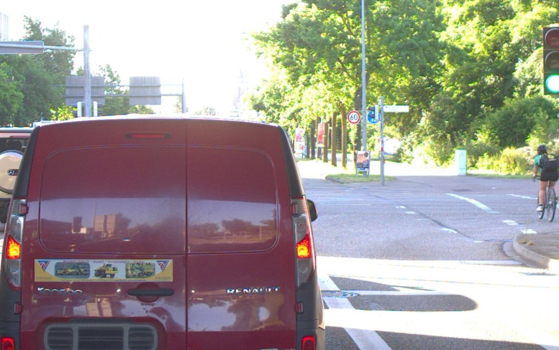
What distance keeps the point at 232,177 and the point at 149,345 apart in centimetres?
92

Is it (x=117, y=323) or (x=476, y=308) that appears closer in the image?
(x=117, y=323)

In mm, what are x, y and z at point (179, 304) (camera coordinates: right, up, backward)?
(-493, -633, -7763)

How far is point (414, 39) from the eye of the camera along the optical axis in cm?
7099

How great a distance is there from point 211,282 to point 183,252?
0.20 meters

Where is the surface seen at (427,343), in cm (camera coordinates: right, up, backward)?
(124, -140, -1326)

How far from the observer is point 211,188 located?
786 centimetres

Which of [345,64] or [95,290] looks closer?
[95,290]

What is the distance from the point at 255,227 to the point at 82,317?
3.17 ft

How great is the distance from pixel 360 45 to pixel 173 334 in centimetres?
6579

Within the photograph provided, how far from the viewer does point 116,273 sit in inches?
308

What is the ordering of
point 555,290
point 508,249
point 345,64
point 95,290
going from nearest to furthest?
point 95,290 < point 555,290 < point 508,249 < point 345,64

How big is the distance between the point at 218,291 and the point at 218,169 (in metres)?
0.60

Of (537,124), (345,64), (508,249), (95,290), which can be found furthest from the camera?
(537,124)

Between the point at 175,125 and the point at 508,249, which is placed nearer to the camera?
the point at 175,125

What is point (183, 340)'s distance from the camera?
7864 mm

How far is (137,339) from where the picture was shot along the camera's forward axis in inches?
307

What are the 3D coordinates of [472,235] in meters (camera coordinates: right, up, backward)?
(3.57, -1.10, -29.35)

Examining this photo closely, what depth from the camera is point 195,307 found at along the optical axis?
25.8ft

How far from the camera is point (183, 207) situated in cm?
785

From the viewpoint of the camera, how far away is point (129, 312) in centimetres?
780

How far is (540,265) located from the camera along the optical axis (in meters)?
22.3

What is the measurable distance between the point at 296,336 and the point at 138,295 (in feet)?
2.68
